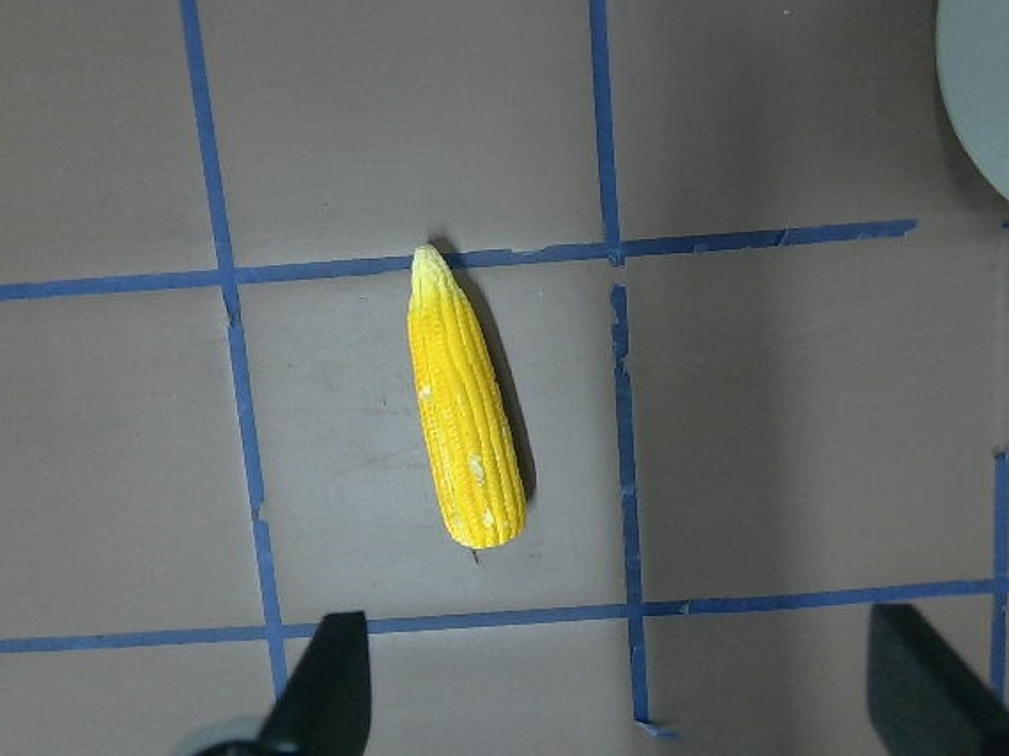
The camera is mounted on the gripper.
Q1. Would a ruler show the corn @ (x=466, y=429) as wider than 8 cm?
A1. no

